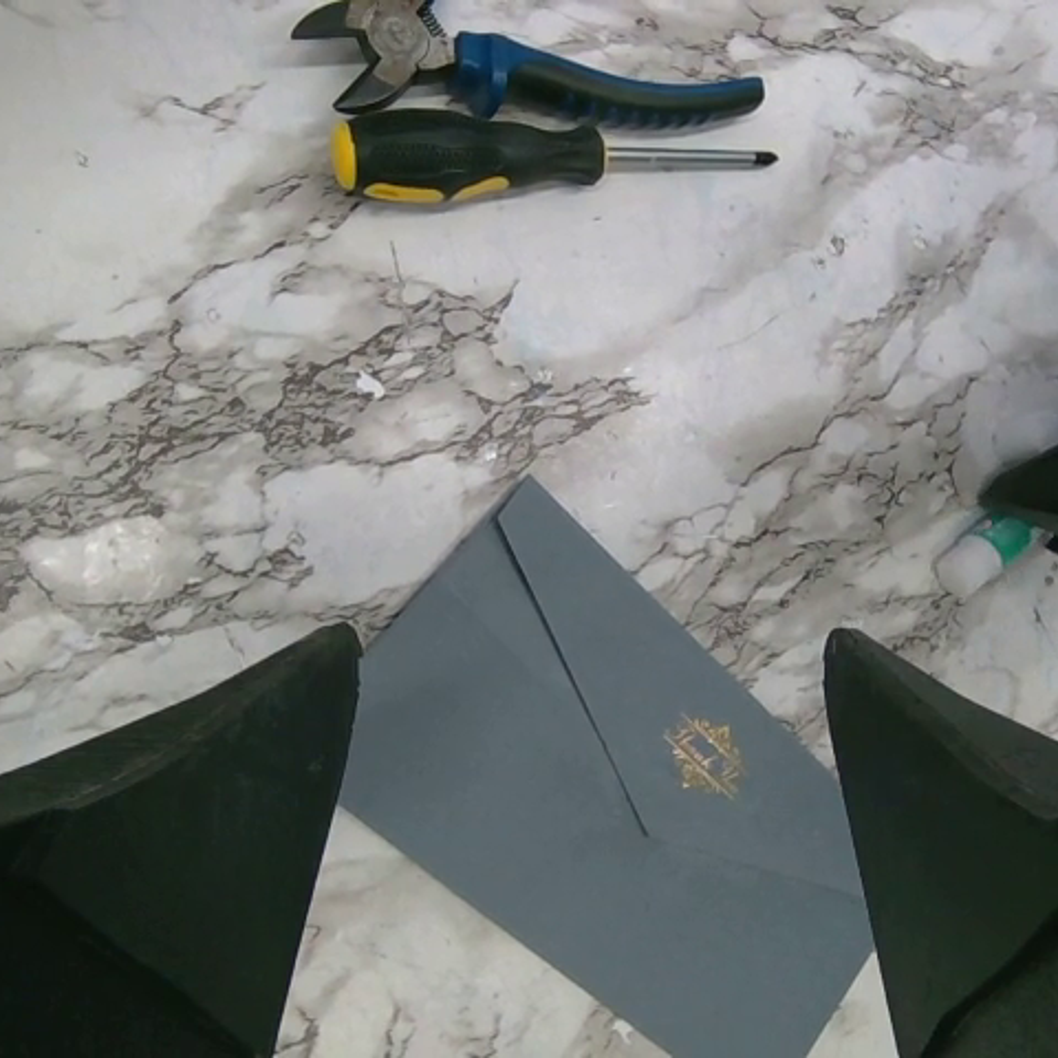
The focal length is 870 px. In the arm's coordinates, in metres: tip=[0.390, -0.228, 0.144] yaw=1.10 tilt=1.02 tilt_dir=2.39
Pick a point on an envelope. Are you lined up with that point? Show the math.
Envelope: pixel (560, 754)
Going straight down, the gripper lands at: (435, 631)
Error right in the image ≈ 0.041 m
Error up in the image ≈ -0.040 m
Image right, in the arm's axes = (cos(yaw), sin(yaw)) = (cos(1.10), sin(1.10)) = (0.454, 0.891)
Image up, in the arm's axes = (-sin(yaw), cos(yaw)) = (-0.891, 0.454)
Move = error right × image right + error up × image up = 0.041 × (0.454, 0.891) + (-0.040) × (-0.891, 0.454) = (0.054, 0.018) m
Goal = tip + move = (0.390, -0.228) + (0.054, 0.018) = (0.444, -0.210) m
Length of the move = √(0.054² + 0.018²) = 0.057 m
Lined up (within 0.02 m)? 0.057 ≥ 0.02, so no
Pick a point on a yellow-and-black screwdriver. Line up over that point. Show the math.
Yellow-and-black screwdriver: pixel (393, 155)
Going straight down, the gripper lands at: (435, 631)
Error right in the image ≈ -0.022 m
Error up in the image ≈ 0.133 m
Image right, in the arm's axes = (cos(yaw), sin(yaw)) = (cos(1.10), sin(1.10)) = (0.454, 0.891)
Image up, in the arm's axes = (-sin(yaw), cos(yaw)) = (-0.891, 0.454)
Move = error right × image right + error up × image up = -0.022 × (0.454, 0.891) + 0.133 × (-0.891, 0.454) = (-0.128, 0.041) m
Goal = tip + move = (0.390, -0.228) + (-0.128, 0.041) = (0.262, -0.187) m
Length of the move = √((-0.128)² + 0.041²) = 0.134 m
Lined up before the move (within 0.02 m)? 0.134 ≥ 0.02, so no
